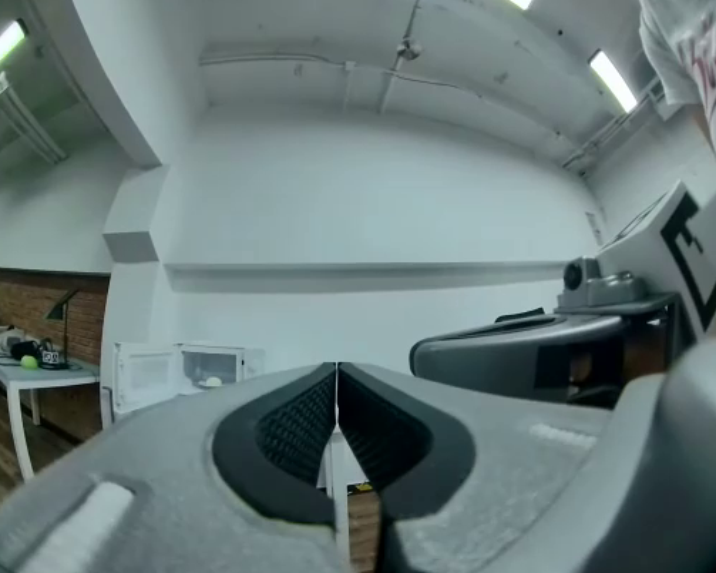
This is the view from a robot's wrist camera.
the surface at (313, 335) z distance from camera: 4.3 feet
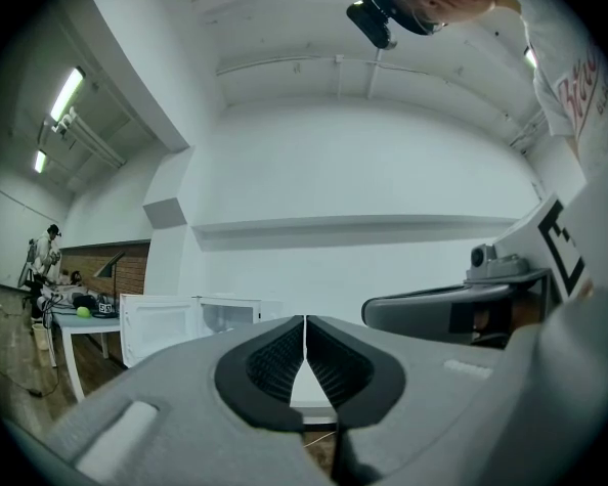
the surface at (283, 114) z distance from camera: 4.3 feet
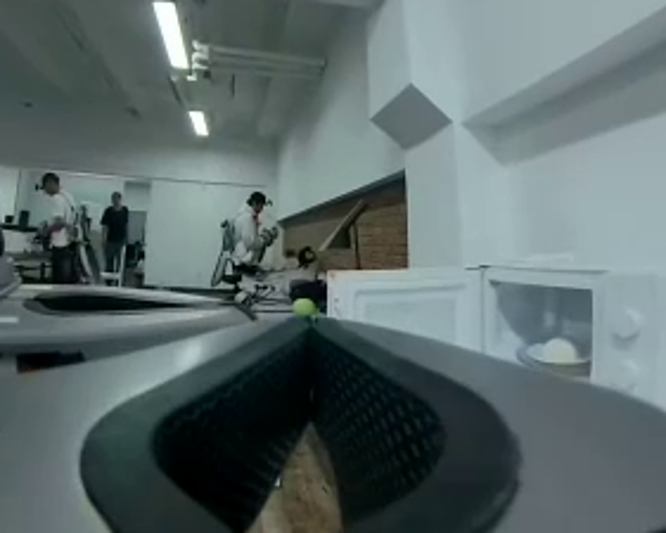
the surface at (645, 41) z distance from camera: 1.8 feet
